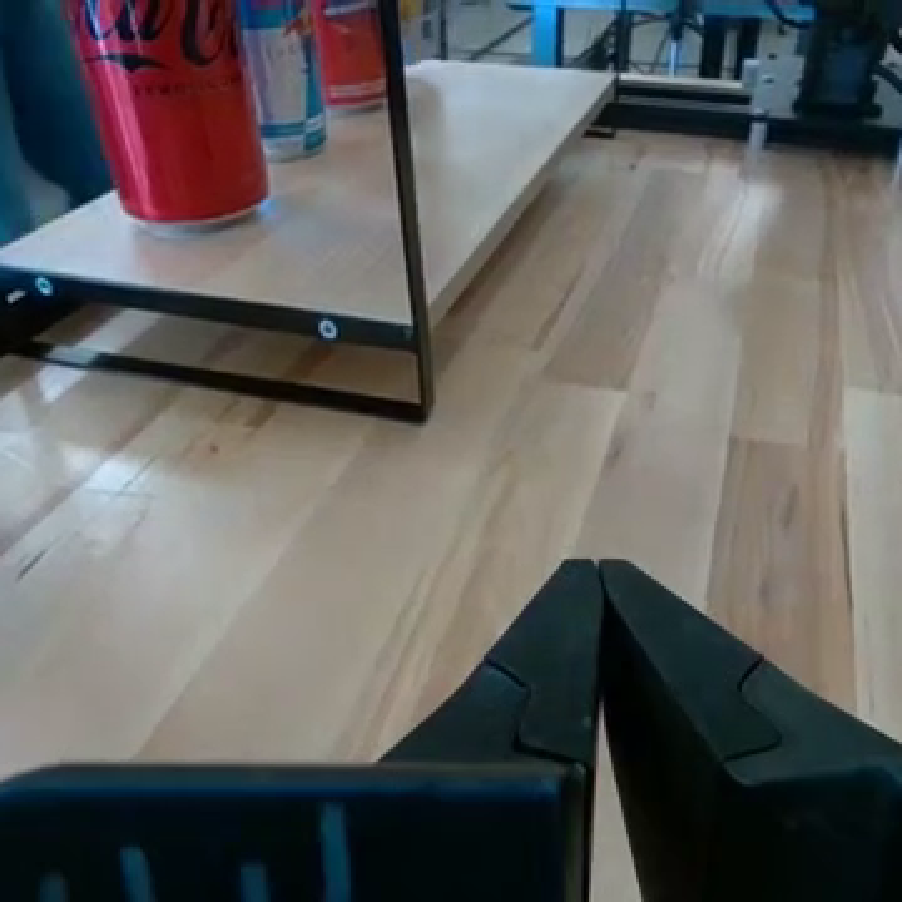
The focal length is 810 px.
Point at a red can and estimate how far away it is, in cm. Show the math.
Position in the image: (156, 46)
Endpoints: (99, 120), (249, 91)
Span in pixels = √((249 − 99)² + (120 − 91)²) = 153 px
True span ≈ 6.2 cm
Depth = focal length × true span ÷ span in pixels = 810 × 6.2 ÷ 153 = 32.8 cm
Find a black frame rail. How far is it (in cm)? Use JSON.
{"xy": [16, 289], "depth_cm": 33.7}
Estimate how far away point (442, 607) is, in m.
0.247
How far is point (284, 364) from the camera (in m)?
0.362
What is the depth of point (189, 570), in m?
0.259
